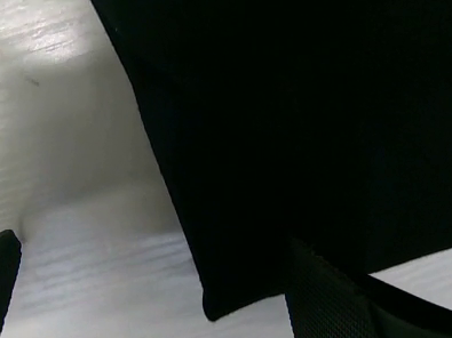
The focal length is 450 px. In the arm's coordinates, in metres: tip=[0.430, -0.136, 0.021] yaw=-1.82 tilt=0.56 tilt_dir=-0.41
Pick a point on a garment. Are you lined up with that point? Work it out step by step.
Garment: at (326, 62)
Going straight down, the gripper lands at: (145, 226)
Offset right in the picture ≈ 0.056 m
Offset up in the picture ≈ 0.057 m
Picture right, in the arm's axes = (cos(yaw), sin(yaw)) = (cos(-1.82), sin(-1.82)) = (-0.247, -0.969)
Picture up, in the arm's axes = (-sin(yaw), cos(yaw)) = (0.969, -0.247)
Move = offset right * picture right + offset up * picture up = 0.056 * (-0.247, -0.969) + 0.057 * (0.969, -0.247) = (0.041, -0.068) m
Target = tip + move = (0.430, -0.136) + (0.041, -0.068) = (0.471, -0.204) m
Length of the move = sqrt(0.041^2 + (-0.068)^2) = 0.079 m
Lined up (within 0.02 m)? 0.079 >= 0.02, so no
